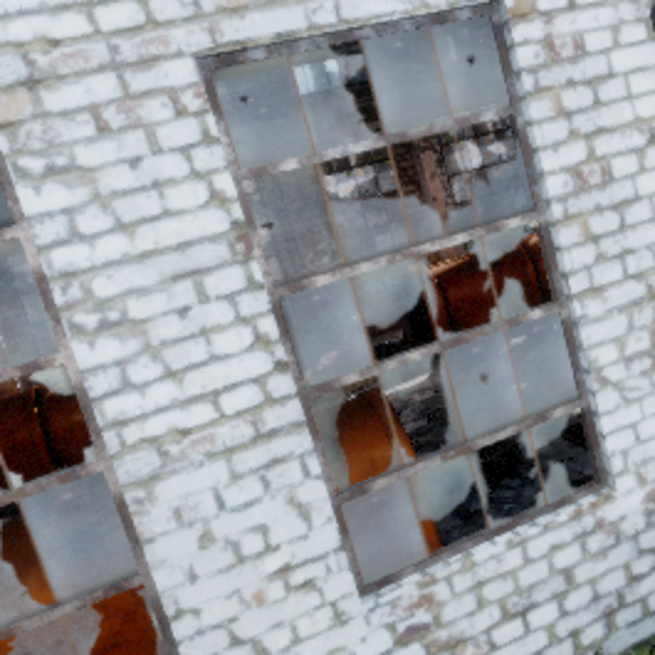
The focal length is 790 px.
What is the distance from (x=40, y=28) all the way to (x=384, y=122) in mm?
19115

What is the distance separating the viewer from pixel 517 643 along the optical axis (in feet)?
26.3

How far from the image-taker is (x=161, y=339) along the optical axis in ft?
22.8

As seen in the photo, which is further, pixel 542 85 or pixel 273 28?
pixel 542 85

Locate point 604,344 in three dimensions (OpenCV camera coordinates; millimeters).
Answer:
(2904, 177, 7855)

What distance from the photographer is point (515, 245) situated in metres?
22.8

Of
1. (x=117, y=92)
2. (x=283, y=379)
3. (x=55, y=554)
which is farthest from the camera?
(x=55, y=554)

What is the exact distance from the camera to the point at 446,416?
16.4 m

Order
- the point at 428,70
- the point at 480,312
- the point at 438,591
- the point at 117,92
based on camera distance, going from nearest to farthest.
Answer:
the point at 117,92 → the point at 438,591 → the point at 480,312 → the point at 428,70

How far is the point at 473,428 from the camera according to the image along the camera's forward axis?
15.2 m

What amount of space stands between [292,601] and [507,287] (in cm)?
1635

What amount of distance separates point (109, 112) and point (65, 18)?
2.50 ft

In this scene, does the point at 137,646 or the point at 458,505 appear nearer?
the point at 137,646

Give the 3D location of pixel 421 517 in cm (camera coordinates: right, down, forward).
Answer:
(134, 255, 1070)

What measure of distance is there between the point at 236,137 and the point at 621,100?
17480mm

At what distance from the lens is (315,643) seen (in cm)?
755

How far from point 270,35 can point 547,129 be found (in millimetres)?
2748

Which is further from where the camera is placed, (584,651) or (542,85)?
(584,651)

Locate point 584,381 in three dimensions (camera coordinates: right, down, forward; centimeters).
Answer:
(274, 57, 802)

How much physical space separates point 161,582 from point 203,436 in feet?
4.23

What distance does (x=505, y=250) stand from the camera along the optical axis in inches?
896

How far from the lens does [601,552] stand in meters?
8.13

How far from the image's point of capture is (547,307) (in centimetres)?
783
